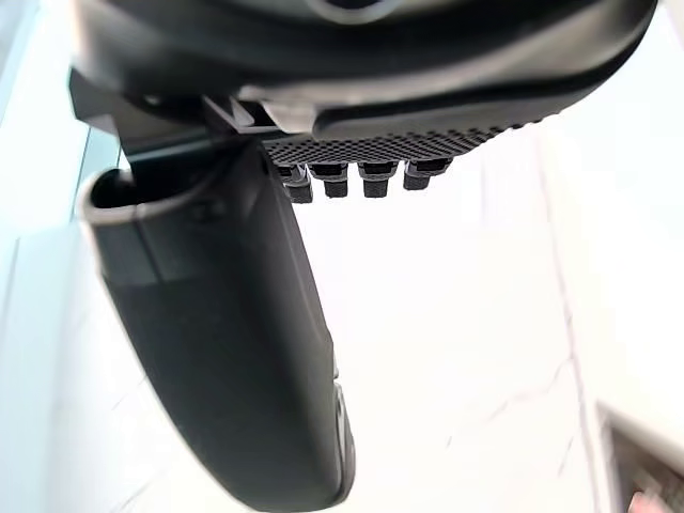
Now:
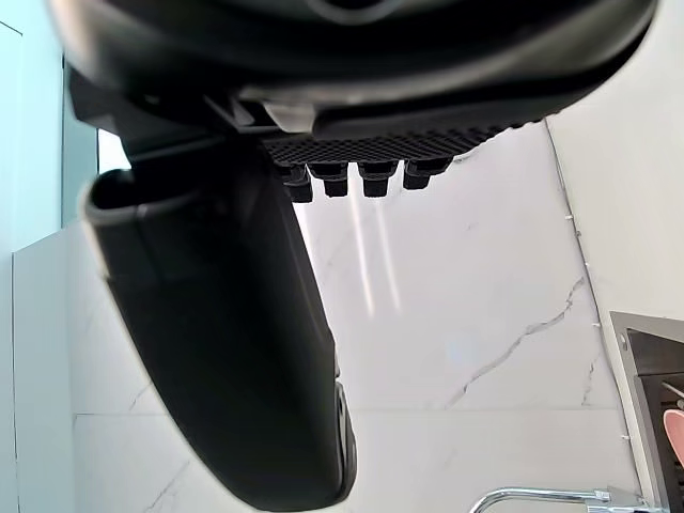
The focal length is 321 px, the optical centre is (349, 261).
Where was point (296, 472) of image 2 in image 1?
on the gripper
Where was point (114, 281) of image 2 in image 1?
on the gripper
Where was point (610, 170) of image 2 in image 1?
[600, 284]
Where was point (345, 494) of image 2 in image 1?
on the gripper
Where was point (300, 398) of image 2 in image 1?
on the gripper
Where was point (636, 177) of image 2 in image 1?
[621, 302]
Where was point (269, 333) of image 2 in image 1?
on the gripper
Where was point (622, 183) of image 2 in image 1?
[609, 300]
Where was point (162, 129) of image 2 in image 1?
on the gripper
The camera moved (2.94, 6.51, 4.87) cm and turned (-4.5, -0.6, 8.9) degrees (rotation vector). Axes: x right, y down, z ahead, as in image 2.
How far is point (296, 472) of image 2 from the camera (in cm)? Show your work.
Same point in image 1: it moves with the camera, so can't triangulate
Estimated depth: about 7.0 cm
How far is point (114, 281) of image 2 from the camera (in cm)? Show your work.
Same point in image 1: it moves with the camera, so can't triangulate
Estimated depth: about 4.7 cm
